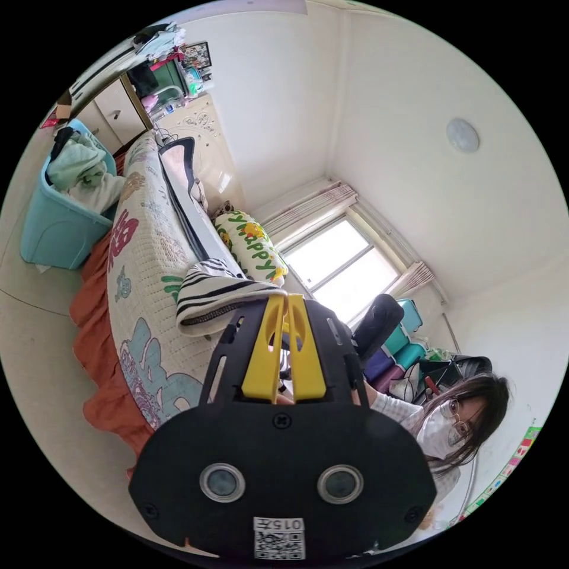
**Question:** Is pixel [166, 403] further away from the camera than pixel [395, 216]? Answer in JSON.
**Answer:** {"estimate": false}

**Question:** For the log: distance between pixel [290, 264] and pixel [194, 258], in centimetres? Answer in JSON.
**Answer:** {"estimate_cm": 239}

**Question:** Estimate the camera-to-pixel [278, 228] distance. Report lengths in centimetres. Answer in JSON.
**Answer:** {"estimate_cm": 248}

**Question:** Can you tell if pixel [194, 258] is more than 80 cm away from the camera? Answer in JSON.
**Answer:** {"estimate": false}

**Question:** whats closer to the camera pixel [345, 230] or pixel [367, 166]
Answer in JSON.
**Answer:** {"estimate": "pixel [367, 166]"}

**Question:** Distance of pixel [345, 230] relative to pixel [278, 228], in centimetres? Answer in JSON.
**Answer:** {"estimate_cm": 128}

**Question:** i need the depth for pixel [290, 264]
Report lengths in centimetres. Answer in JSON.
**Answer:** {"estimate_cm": 267}

